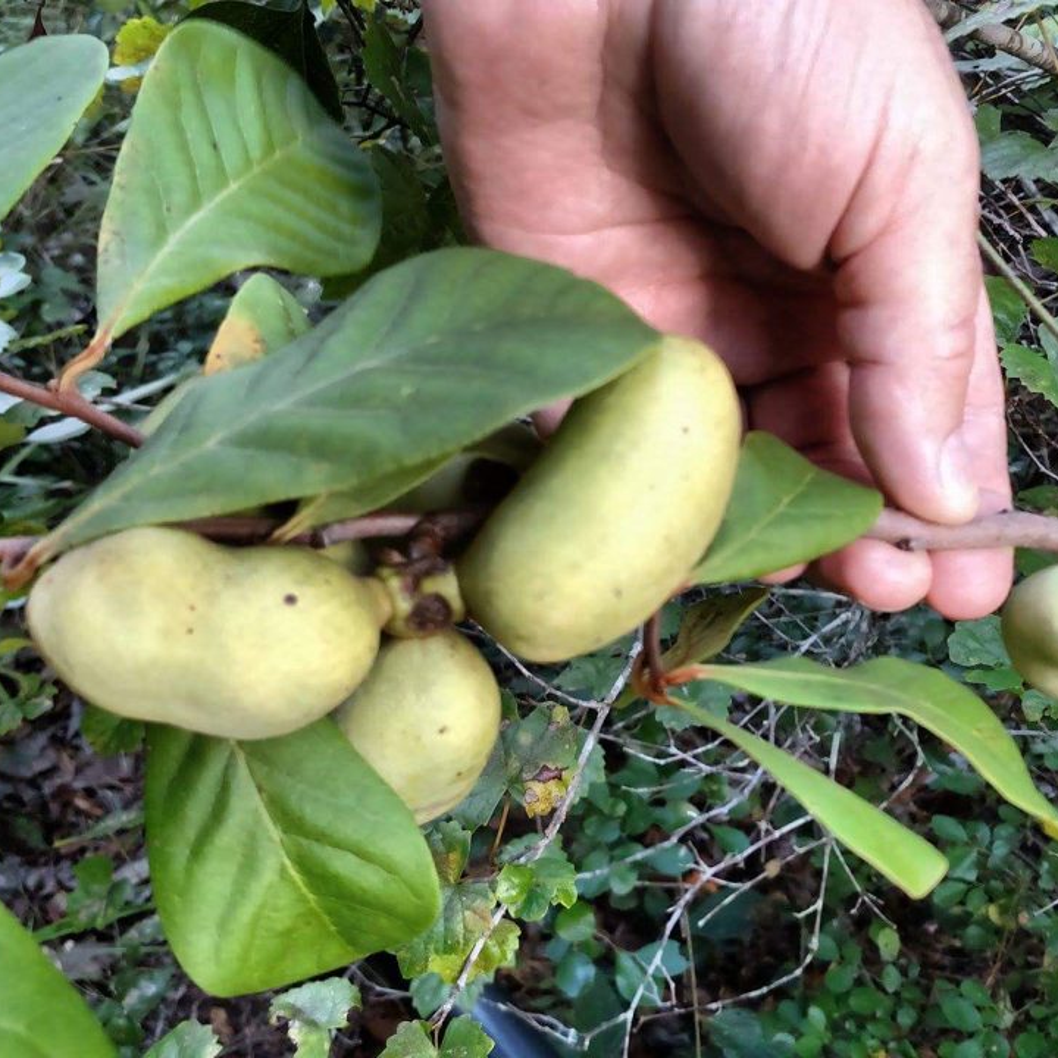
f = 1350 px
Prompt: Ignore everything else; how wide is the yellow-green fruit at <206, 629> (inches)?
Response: ~1.3 in.

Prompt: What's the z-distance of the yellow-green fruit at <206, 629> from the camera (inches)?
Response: ~9.2 in.

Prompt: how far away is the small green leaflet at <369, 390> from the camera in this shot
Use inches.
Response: ~9.1 in.

